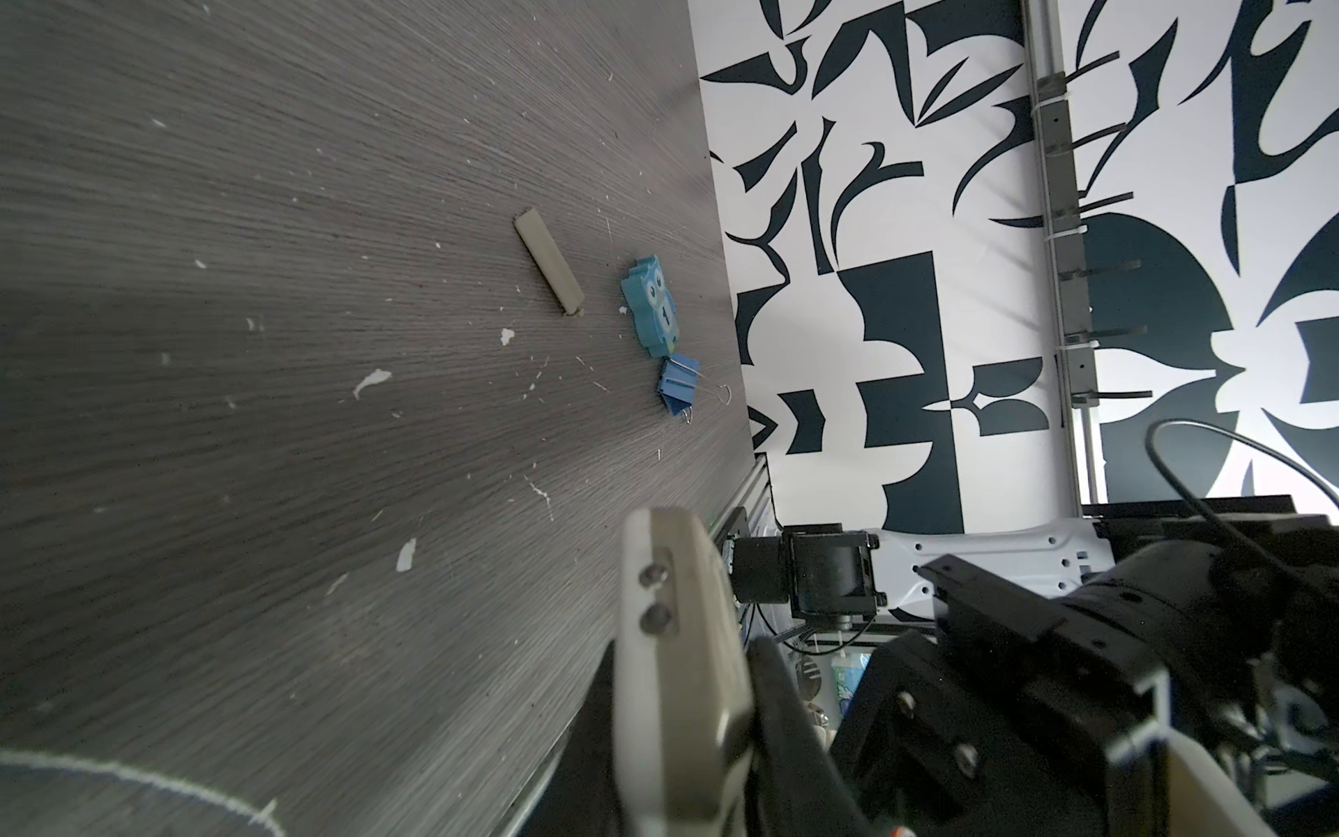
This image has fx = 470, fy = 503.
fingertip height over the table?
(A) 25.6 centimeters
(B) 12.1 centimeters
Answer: (B)
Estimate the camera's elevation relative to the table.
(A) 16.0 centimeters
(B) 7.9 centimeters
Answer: (A)
